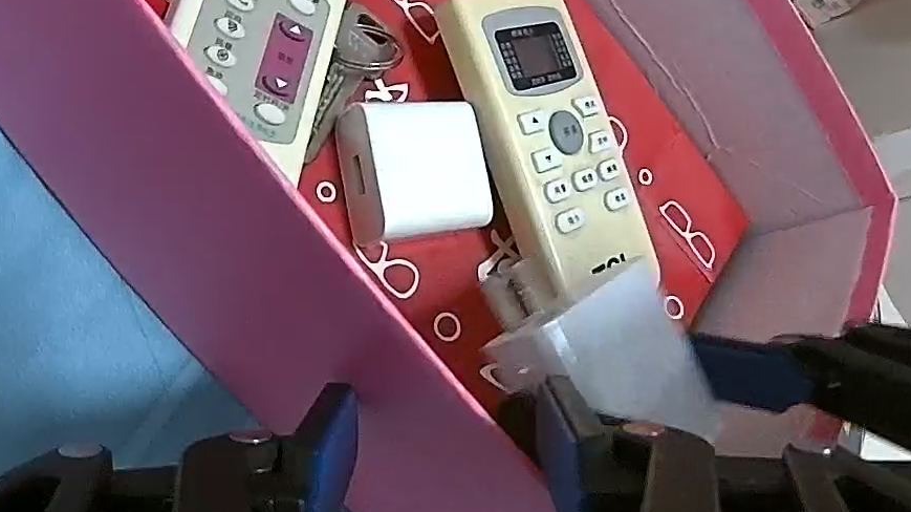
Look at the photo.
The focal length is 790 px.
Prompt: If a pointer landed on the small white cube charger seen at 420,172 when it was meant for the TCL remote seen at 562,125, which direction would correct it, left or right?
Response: right

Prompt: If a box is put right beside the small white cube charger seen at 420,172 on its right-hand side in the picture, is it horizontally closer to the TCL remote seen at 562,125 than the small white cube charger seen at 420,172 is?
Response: yes

